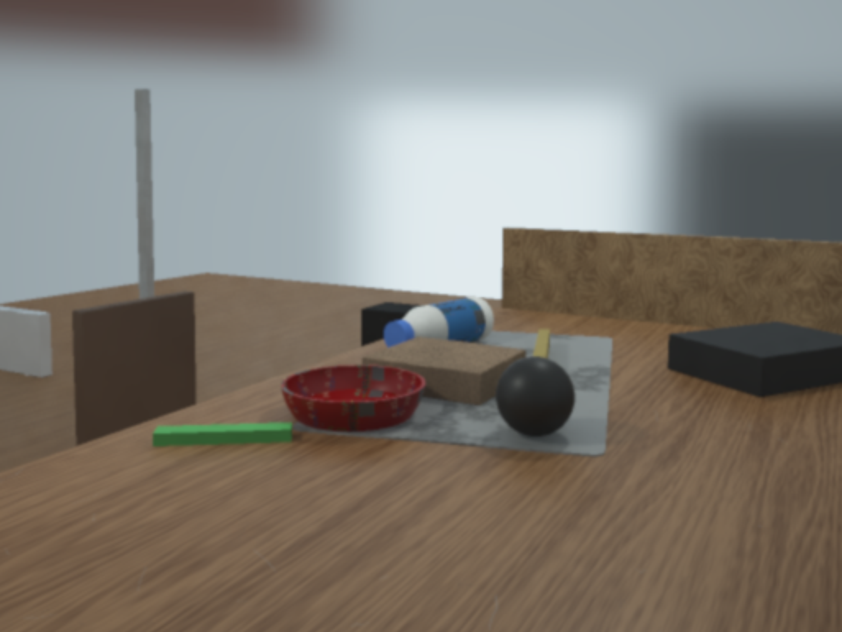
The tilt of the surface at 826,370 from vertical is 0 deg.
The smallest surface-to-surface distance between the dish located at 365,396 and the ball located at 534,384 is 6.0 centimeters.
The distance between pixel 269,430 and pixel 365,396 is 10.8 centimeters.
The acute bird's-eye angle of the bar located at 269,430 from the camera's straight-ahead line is 84 deg.
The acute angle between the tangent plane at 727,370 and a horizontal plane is 90 deg.
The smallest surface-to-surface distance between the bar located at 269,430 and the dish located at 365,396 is 1.1 centimeters.
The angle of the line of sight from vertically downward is 80 deg.
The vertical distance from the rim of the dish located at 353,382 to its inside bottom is 1.9 centimeters.
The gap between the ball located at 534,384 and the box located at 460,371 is 5.0 centimeters.
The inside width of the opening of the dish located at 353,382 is 10.6 centimeters.
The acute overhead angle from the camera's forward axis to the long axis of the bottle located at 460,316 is 40 deg.
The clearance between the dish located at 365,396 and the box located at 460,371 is 1.0 centimeters.
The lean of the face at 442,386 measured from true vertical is 0 deg.
